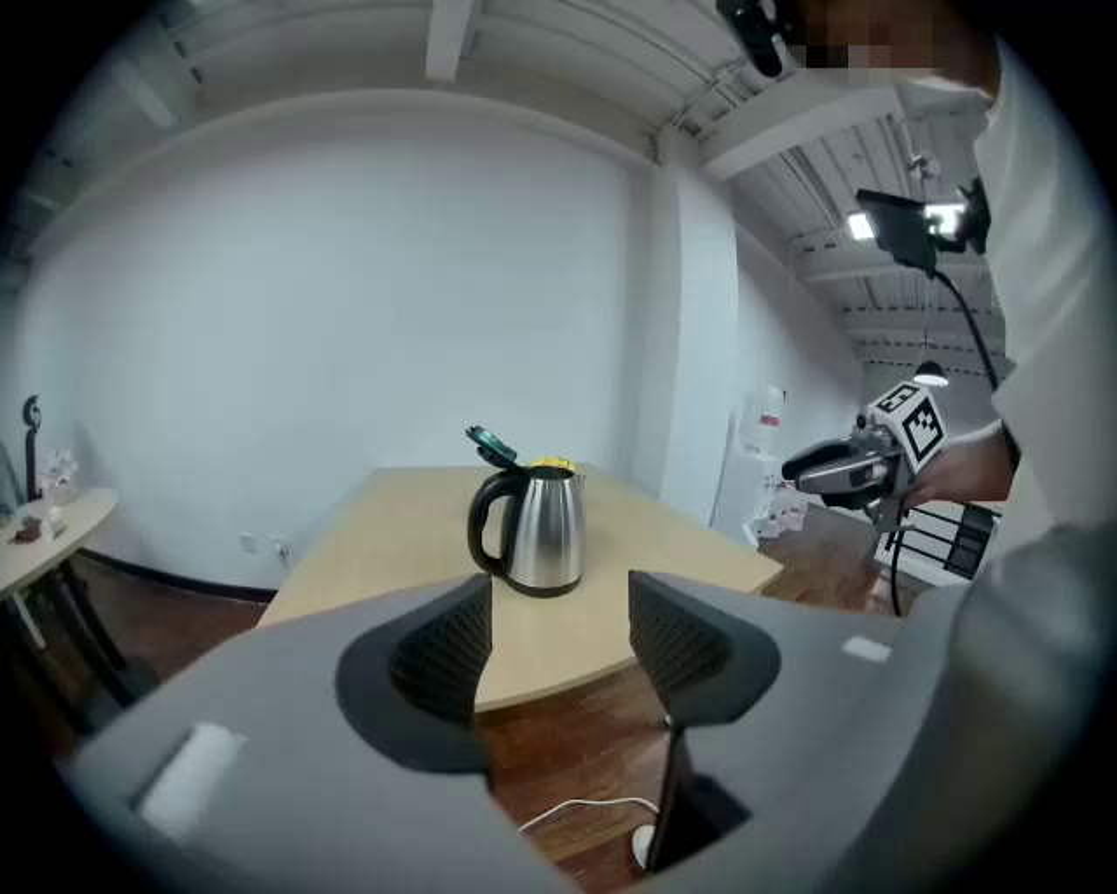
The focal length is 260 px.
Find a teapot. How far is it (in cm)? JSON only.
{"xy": [534, 529], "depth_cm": 39.7}
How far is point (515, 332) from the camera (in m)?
1.15
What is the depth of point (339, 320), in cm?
84.2
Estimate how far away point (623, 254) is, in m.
1.29
